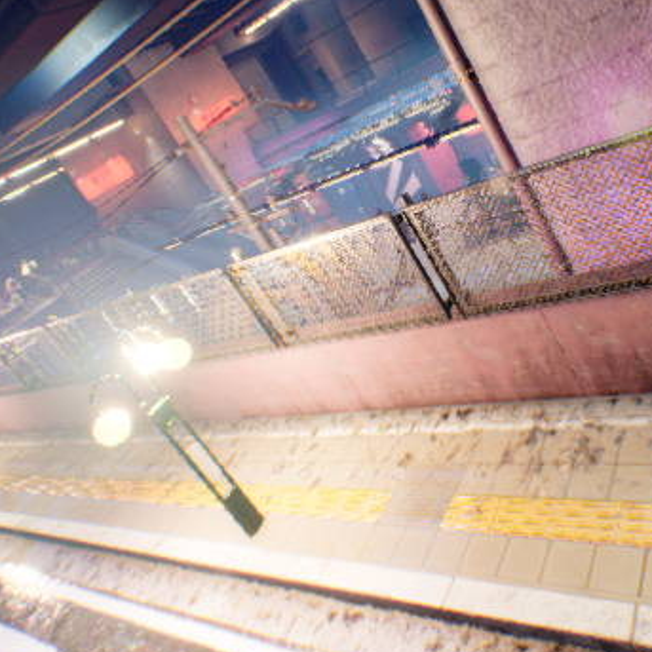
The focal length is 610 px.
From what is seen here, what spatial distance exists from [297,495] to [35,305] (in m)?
32.0

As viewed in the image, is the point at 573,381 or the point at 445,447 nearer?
the point at 573,381

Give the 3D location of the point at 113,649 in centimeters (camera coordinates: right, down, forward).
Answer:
(-199, 309, 708)

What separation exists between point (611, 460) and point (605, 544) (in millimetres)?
710

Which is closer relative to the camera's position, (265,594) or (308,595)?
(308,595)

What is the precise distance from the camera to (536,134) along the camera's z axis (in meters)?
5.61

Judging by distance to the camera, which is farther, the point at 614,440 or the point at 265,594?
the point at 265,594

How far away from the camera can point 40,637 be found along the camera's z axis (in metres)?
8.10

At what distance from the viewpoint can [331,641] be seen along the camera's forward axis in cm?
534

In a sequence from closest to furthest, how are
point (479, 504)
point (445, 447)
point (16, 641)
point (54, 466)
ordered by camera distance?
point (479, 504) < point (445, 447) < point (16, 641) < point (54, 466)

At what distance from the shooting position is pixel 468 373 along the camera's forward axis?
5935 mm

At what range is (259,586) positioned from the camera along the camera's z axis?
6.41m

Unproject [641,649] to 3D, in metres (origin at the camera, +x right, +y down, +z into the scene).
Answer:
(1.85, 1.83, 3.62)

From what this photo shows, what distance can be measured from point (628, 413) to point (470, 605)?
6.28 feet

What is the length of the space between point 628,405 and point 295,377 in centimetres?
396

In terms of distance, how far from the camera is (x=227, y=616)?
6.37 meters

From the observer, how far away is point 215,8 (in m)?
32.5

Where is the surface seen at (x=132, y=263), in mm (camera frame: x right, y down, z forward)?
(-10802, -3954, 37137)

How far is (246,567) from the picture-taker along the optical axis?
643 cm

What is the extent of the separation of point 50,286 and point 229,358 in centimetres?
3345

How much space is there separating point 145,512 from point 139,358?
3.02m

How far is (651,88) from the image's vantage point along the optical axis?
472 cm

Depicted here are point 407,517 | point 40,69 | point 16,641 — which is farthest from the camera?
point 40,69
